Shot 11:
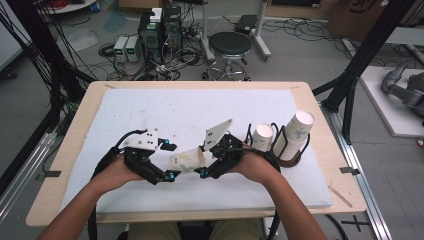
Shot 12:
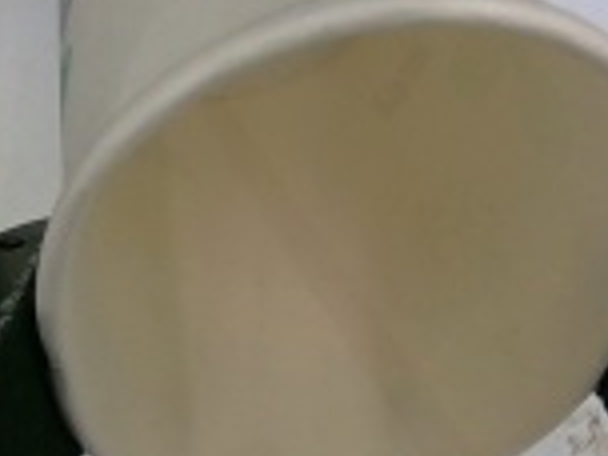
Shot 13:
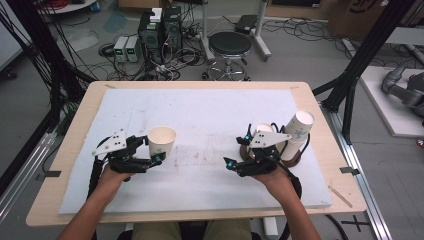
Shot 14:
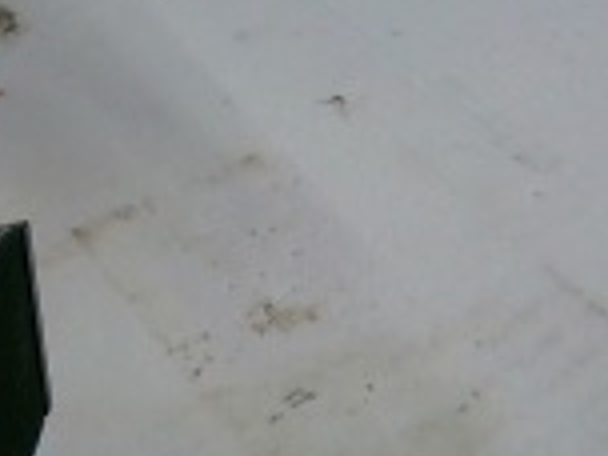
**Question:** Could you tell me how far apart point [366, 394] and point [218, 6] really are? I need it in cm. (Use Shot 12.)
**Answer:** 5 centimetres

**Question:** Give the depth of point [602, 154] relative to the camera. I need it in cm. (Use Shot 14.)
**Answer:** 33 centimetres

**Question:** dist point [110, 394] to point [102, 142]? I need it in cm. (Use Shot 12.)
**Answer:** 3 centimetres

